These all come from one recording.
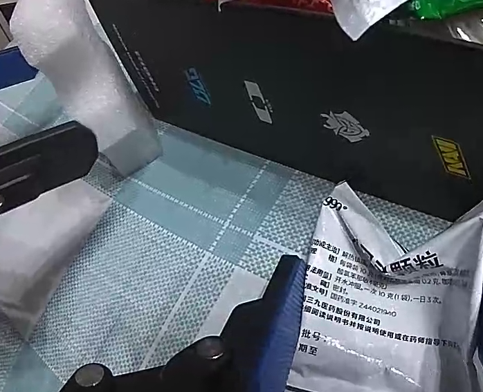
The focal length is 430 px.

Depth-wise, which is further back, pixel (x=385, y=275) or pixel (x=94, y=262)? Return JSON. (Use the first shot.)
{"answer": "pixel (x=94, y=262)"}

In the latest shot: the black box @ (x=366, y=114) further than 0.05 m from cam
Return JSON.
{"answer": true}

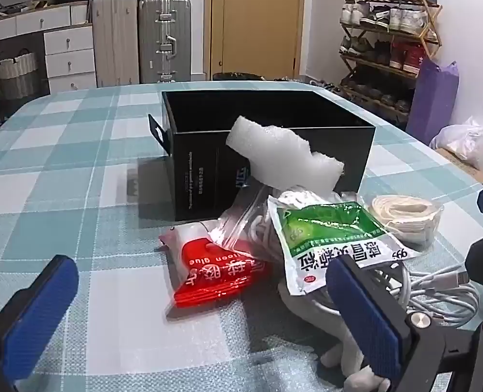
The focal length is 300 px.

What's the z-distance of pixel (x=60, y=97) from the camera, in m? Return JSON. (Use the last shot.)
{"answer_m": 0.51}

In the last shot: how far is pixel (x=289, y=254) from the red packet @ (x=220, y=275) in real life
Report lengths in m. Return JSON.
{"answer_m": 0.04}

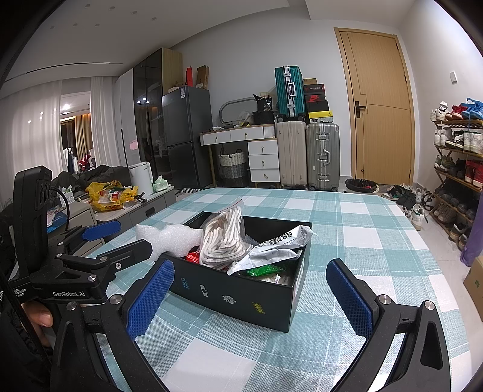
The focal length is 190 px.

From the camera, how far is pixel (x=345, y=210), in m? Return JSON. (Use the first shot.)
{"answer_m": 0.13}

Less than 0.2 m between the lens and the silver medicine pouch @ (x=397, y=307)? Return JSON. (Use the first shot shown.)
{"answer": true}

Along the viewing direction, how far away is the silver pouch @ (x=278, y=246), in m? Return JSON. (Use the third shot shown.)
{"answer_m": 0.18}

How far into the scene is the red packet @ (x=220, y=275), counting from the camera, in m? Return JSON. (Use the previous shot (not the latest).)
{"answer_m": 0.16}

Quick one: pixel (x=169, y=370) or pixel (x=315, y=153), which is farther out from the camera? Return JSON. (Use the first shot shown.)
{"answer": "pixel (x=315, y=153)"}

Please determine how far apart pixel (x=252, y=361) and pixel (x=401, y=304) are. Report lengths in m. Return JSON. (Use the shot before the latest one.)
{"answer_m": 0.08}

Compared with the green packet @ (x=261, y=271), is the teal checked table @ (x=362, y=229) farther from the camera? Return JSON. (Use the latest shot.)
{"answer": true}

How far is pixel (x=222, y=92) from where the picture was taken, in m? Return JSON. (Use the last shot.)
{"answer_m": 2.21}

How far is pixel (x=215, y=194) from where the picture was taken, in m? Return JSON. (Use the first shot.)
{"answer_m": 0.17}

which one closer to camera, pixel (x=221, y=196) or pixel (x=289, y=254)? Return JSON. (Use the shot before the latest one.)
{"answer": "pixel (x=289, y=254)"}

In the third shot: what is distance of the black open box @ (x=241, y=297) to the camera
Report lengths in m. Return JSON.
{"answer_m": 0.16}

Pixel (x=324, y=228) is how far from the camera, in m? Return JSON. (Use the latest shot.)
{"answer_m": 0.36}

